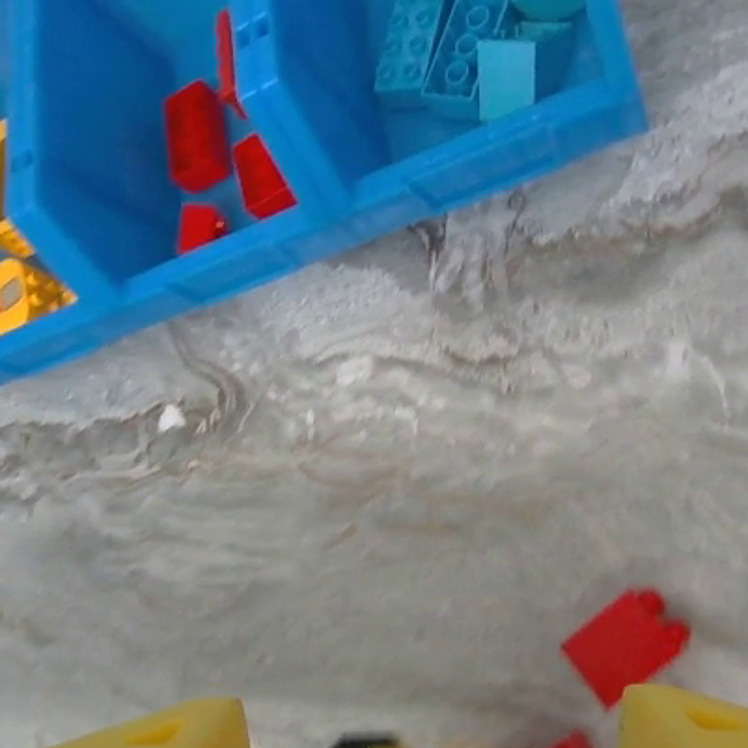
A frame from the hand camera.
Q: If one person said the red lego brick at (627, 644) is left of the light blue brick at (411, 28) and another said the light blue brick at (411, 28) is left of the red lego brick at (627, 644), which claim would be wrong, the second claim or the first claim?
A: The first claim
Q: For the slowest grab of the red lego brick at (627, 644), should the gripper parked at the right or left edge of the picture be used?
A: Left
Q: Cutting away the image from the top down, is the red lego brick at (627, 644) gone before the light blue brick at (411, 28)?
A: No
